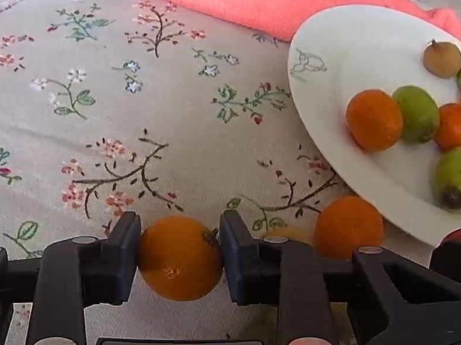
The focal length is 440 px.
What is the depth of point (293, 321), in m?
0.07
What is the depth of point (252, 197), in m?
0.20
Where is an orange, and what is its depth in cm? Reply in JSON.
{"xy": [178, 252], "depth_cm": 12.9}
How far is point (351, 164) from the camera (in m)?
0.20
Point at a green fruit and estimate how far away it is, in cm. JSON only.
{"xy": [418, 106], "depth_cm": 21.9}
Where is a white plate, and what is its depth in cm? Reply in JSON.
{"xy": [346, 52], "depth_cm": 27.2}
